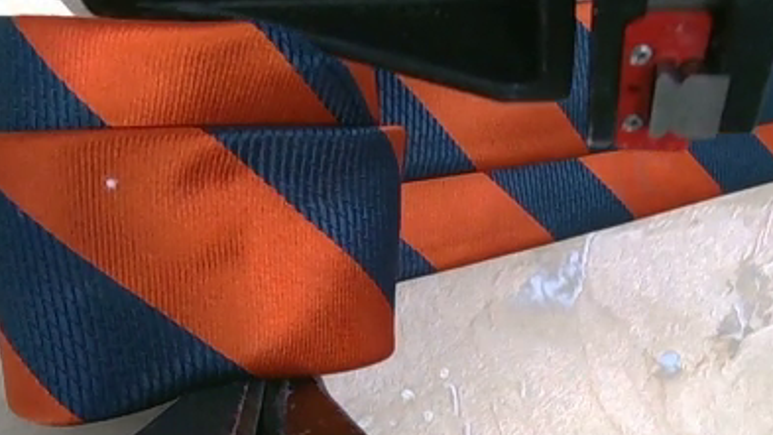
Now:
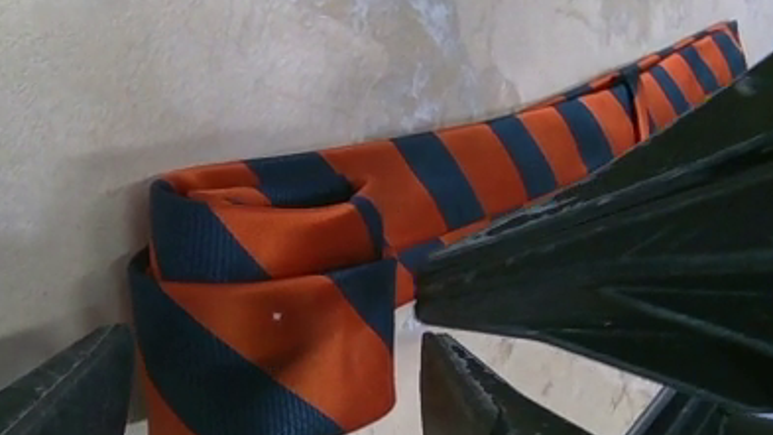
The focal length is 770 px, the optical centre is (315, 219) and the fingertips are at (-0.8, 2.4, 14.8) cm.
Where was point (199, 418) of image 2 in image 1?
[24, 337]
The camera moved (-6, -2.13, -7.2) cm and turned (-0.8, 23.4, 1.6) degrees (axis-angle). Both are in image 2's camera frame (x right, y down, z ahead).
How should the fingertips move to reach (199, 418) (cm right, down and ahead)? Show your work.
Match in image 1: (24, 337)
Lens distortion: small
Corrected for the turn = (24, 337) rotated by (0.8, -23.4, -1.6) degrees = (-425, 375)
Shift in x = -425 − 199 = -624 px
Pixels from centre = -425 − 315 = -740 px
Depth = (focal length × move right − pixels from centre × move ahead) / shift = (770 × (-6) − (-740) × (-7.2)) / (-624) = (-4620 − 5328) / (-624) = -9948 / (-624) = 15.9 cm
Right of the camera = (x − centre x) × depth / focal length = (199 − 315) × 15.9 / 770 = -2.4 cm
Down from the camera = (y − centre y) × depth / focal length = (418 − 219) × 15.9 / 770 = 4.1 cm
From the fingertips = (right, down, depth) − fingertips = (-2.4, 4.1, 15.9) − (-0.8, 2.4, 14.8) = (-1.6, 1.7, 1.1) cm
Between the fingers? no
